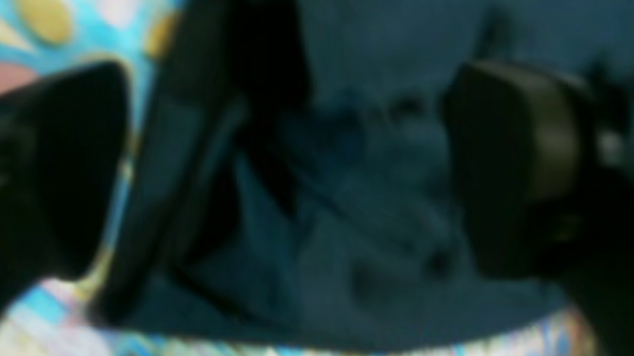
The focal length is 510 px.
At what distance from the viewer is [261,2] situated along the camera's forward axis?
128 millimetres

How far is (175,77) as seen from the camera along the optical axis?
12.3 cm

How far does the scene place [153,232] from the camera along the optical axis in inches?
4.77

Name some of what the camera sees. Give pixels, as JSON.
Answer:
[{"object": "t-shirt", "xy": [391, 18]}]

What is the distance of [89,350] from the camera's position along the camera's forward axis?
12.1cm

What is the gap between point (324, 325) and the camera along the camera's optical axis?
0.517 feet

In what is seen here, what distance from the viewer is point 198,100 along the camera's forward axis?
121mm

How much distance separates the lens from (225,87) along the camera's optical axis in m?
0.12

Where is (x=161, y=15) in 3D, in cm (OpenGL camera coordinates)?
(-3.9, 4.1, -12.5)

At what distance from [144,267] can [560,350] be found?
260 millimetres

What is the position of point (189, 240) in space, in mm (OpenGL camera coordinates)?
(-30, -14, -121)

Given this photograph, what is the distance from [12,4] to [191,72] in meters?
0.04

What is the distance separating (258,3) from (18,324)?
9.2cm

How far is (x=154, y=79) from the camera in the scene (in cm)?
12.2
